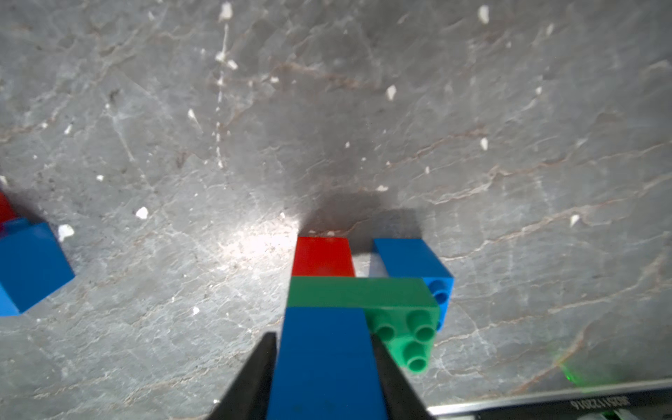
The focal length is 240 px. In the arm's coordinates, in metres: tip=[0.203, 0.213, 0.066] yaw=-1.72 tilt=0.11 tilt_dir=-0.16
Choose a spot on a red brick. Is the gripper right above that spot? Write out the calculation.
Red brick: pixel (322, 256)
Spot straight below the gripper: (325, 259)
Offset right in the image ≈ -0.001 m
Offset up in the image ≈ 0.016 m
Image right, in the arm's axes = (cos(yaw), sin(yaw)) = (cos(-1.72), sin(-1.72)) = (-0.149, -0.989)
Image up, in the arm's axes = (-sin(yaw), cos(yaw)) = (0.989, -0.149)
Move = offset right × image right + offset up × image up = -0.001 × (-0.149, -0.989) + 0.016 × (0.989, -0.149) = (0.016, -0.001) m
Goal = tip + move = (0.203, 0.213) + (0.016, -0.001) = (0.219, 0.212) m
Distance to move = √(0.016² + (-0.001)²) = 0.016 m
Lined up (within 0.02 m)? 0.016 < 0.02, so yes
